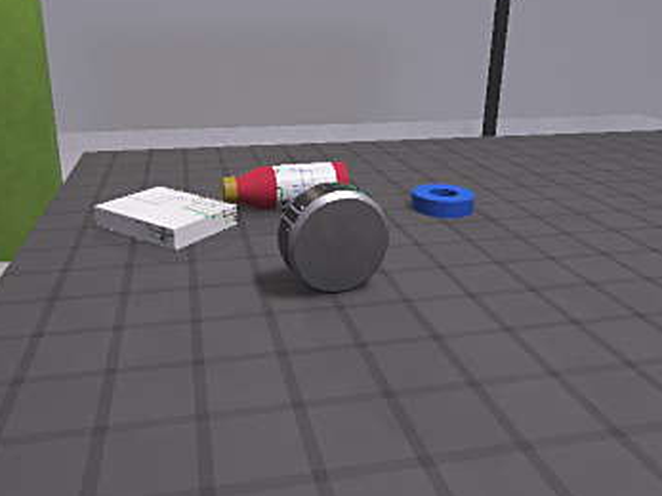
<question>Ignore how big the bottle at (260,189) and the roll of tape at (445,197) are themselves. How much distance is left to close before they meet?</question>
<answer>7.3 cm</answer>
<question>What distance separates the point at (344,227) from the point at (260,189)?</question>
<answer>20.8 cm</answer>
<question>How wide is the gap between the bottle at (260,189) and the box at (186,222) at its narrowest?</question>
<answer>1.4 cm</answer>
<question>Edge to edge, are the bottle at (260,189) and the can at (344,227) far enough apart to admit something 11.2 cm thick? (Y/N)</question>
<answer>Y</answer>
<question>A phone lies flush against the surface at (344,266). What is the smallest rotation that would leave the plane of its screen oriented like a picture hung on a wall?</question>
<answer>0°</answer>
